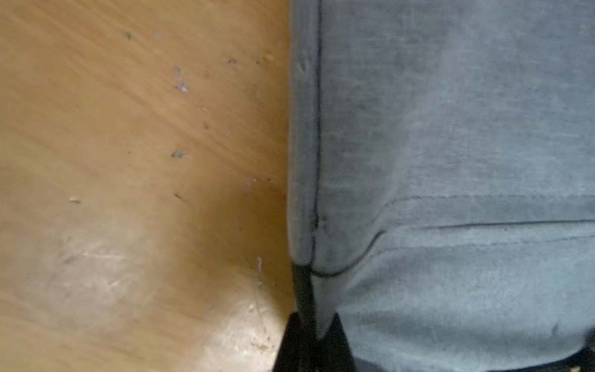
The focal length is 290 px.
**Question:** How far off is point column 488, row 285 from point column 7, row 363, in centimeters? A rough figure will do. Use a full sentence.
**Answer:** The straight-line distance between point column 7, row 363 and point column 488, row 285 is 18 cm.

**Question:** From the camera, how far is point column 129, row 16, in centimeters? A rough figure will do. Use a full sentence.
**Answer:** The distance from the camera to point column 129, row 16 is 9 cm.

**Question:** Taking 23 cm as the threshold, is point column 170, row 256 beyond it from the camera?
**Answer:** no

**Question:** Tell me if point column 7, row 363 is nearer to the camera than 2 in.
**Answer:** no

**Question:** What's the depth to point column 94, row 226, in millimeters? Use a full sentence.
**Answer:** The z-distance from the camera to point column 94, row 226 is 100 mm.

